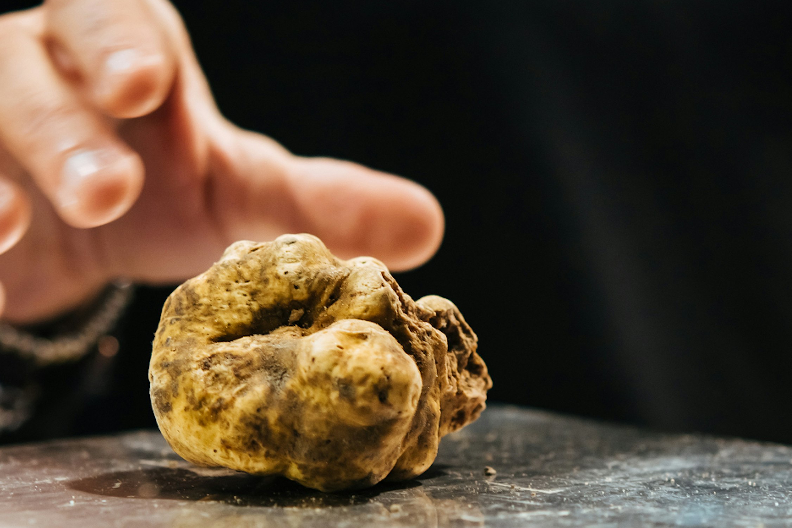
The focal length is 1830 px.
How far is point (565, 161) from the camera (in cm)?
54.8
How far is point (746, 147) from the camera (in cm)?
54.9
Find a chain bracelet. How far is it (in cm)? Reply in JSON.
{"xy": [2, 340], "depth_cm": 47.5}
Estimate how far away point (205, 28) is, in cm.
58.4
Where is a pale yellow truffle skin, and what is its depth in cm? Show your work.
Position in the image: (310, 367)
Endpoints: (153, 351), (491, 385)
Span in pixels = √((491 - 153)² + (385 - 351)²) = 340 px
True span ≈ 6.3 cm
Depth = focal length × true span / span in pixels = 1830 × 6.3 / 340 = 33.9 cm
